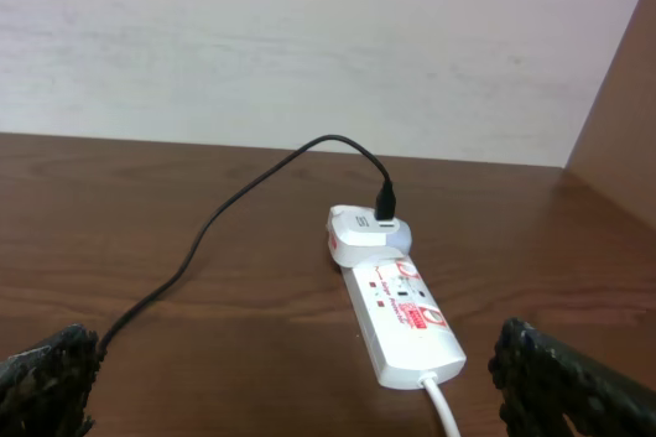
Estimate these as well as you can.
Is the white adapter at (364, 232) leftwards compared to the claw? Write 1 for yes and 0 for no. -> 0
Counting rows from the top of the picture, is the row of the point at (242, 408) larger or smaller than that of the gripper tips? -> The row number is larger for the point at (242, 408).
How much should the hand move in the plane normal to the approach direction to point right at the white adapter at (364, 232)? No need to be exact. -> It's 7 cm right and 8 cm down in the gripper's frame.
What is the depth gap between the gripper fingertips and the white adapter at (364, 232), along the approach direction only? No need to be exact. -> The white adapter at (364, 232): 23 cm.
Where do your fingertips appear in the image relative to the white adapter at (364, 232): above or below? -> In the image, the fingertips are below the white adapter at (364, 232).
